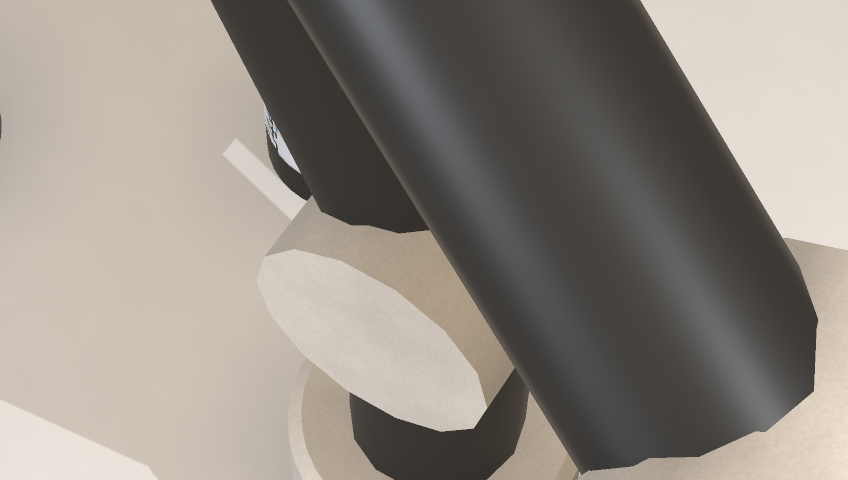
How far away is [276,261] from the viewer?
0.512 m

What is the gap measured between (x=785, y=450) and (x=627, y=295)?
3.6cm

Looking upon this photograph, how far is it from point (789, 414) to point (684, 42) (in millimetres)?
395

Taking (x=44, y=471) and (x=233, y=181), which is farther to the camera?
(x=233, y=181)

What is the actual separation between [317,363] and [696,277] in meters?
0.214

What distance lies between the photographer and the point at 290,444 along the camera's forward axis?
615mm

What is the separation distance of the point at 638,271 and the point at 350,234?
0.163 meters

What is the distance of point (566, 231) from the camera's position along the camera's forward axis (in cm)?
34.3

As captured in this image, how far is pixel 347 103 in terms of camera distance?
0.467 metres

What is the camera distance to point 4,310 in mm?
672

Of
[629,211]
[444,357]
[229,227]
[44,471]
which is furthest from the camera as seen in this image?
[229,227]

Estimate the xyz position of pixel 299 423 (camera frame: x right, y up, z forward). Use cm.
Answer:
(-3.6, -5.3, 61.5)

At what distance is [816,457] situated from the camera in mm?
344

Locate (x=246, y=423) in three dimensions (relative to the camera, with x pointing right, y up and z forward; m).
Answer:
(-0.054, -0.056, 0.653)

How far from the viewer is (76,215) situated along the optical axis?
0.690m

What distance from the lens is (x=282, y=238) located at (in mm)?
514

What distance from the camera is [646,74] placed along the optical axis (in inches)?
13.70

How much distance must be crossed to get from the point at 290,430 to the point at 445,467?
0.171 feet

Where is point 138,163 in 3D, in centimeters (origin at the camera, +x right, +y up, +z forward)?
(-9.4, 2.5, 70.1)

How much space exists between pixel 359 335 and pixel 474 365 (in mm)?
35

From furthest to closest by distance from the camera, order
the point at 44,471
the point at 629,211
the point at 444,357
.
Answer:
1. the point at 44,471
2. the point at 444,357
3. the point at 629,211

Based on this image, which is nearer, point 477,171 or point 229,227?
point 477,171
